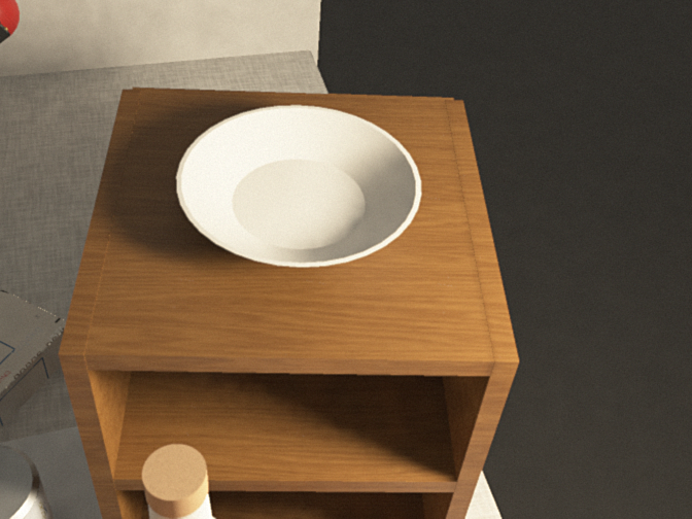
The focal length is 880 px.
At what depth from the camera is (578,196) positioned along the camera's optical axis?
210.2 cm

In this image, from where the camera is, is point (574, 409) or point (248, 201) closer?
point (248, 201)

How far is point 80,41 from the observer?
1117 mm

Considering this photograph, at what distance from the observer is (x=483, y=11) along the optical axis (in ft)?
8.759

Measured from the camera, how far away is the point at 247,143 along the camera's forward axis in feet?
1.965

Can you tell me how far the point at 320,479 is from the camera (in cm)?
58.9

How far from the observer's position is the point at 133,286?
51.9cm

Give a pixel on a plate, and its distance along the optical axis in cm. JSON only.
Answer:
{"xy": [299, 185], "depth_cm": 58.6}

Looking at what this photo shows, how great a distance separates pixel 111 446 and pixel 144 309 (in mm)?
117

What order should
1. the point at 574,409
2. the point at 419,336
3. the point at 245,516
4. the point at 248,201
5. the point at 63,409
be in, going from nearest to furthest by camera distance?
the point at 419,336 < the point at 248,201 < the point at 245,516 < the point at 63,409 < the point at 574,409

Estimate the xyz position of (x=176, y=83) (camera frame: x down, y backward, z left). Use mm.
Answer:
(-228, -1138, 220)

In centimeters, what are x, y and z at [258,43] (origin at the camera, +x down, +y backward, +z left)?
(-29.1, -118.6, 11.7)

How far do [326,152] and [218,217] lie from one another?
9.9cm

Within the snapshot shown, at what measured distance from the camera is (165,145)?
61.2cm

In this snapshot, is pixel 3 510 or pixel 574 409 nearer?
pixel 3 510

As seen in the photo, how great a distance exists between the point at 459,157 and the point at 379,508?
11.76 inches

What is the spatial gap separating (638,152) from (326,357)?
75.81 inches

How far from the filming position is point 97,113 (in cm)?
108.3
